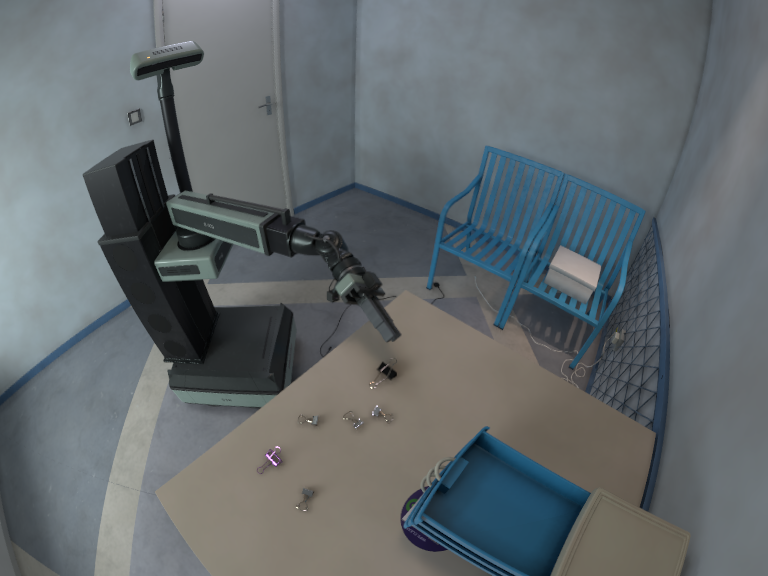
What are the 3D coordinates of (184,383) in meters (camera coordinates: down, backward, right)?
(0.421, -1.173, -0.879)

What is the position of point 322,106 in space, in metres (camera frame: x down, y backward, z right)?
(-1.532, -2.360, -0.519)

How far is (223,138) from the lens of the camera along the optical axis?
6.070ft

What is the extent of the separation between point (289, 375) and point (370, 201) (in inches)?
78.82

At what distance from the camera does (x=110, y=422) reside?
114.1cm

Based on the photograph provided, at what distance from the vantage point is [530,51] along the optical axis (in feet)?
4.878

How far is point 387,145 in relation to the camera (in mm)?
2652

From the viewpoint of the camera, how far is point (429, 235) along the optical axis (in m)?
2.526

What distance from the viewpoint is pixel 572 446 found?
53.7 centimetres

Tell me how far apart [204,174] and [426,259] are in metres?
1.703

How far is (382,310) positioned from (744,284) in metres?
0.891

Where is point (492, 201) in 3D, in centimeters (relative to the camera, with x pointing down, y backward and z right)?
(-55.0, -189.8, 68.9)

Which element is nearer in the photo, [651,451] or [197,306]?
[651,451]

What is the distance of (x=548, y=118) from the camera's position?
167.7 cm

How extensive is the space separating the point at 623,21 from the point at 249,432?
8.168ft

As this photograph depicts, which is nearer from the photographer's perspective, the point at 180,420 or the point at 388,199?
the point at 180,420

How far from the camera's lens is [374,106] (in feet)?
8.206

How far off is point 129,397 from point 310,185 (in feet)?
7.260

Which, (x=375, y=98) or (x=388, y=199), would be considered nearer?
(x=375, y=98)

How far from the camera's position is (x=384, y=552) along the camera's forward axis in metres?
0.401

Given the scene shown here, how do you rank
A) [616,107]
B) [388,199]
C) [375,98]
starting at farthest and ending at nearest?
[388,199], [375,98], [616,107]

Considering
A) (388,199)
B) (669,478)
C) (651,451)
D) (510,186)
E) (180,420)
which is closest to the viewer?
(669,478)

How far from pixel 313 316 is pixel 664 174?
2.339 meters
